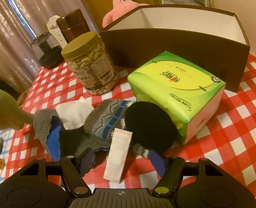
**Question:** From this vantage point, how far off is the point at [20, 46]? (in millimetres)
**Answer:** 1194

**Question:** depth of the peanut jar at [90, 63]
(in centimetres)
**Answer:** 27.7

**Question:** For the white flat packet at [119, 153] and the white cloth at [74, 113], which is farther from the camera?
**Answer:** white cloth

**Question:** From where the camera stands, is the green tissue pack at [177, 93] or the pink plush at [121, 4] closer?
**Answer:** green tissue pack

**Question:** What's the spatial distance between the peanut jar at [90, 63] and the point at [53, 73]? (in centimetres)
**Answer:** 33.5

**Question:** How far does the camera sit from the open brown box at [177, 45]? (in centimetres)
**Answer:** 24.0

